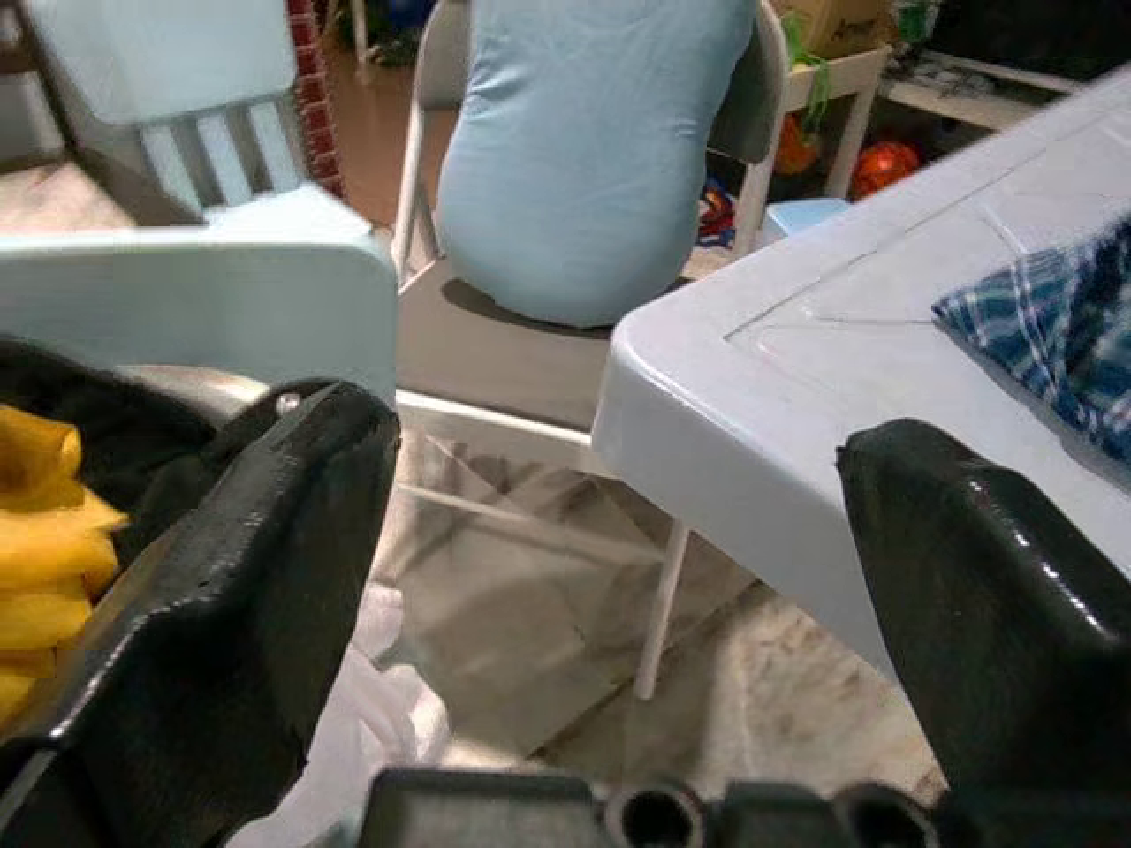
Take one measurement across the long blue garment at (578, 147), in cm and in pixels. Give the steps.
Real span ≈ 27.8 cm
Edges: (458, 125), (703, 170)
Apparent span = √((703 - 458)² + (170 - 125)²) = 249 px
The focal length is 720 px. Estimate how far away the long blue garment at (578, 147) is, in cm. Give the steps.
Distance = focal length · real span / apparent span = 720 · 27.8 / 249 = 80.4 cm
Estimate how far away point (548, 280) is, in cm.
78.9
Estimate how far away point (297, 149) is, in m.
1.330
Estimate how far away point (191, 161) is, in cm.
121.6
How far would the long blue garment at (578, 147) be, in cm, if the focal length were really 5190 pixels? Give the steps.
Distance = focal length · real span / apparent span = 5190 · 27.8 / 249 = 579.4 cm
